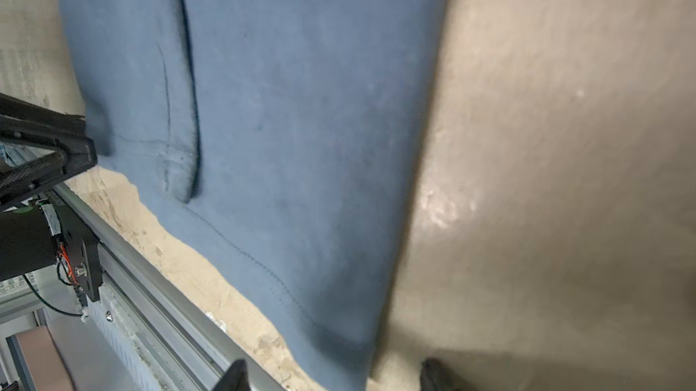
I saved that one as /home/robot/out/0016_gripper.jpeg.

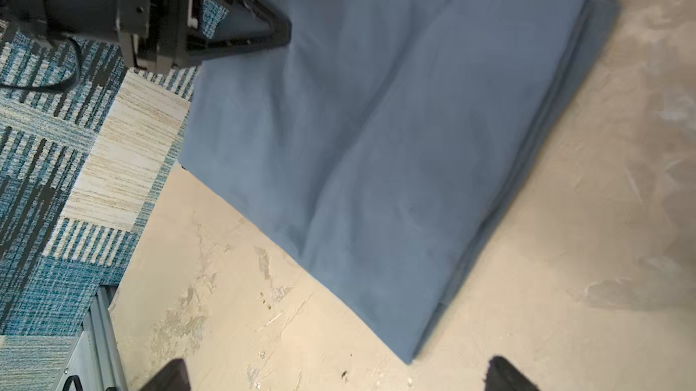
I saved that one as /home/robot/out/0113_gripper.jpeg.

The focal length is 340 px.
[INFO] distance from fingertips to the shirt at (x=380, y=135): 17.5 centimetres
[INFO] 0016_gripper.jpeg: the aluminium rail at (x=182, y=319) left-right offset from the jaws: 9.3 centimetres to the left
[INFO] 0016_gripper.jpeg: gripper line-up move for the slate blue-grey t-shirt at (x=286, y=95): 1.2 centimetres to the left, 6.6 centimetres up
